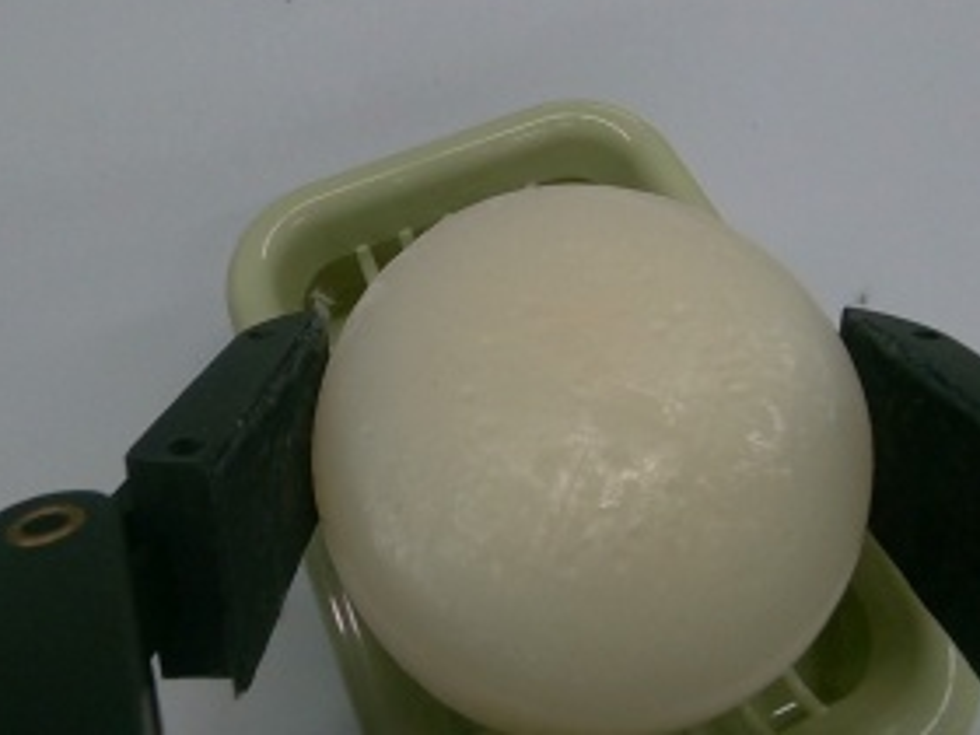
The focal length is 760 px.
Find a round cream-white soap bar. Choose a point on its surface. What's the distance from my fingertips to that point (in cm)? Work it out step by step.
Where the fingertips would meet: pixel (565, 365), depth ≈ 11.4 cm
Round cream-white soap bar: pixel (596, 432), depth ≈ 7.4 cm
Ahead = object depth - fingertip depth = 7.4 - 11.4 = -4.0 cm
Right of the fingertips ≈ 0.0 cm
Down from the fingertips ≈ 0.4 cm
Straight-line distance = sqrt(ahead^2 + right^2 + down^2) = sqrt((-4.0)^2 + 0.0^2 + 0.4^2) = 4.0 cm
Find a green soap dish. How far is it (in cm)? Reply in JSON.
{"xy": [880, 677], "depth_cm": 10.7}
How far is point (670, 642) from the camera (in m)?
0.070
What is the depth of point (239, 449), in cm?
7.0
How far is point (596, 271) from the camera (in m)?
0.084
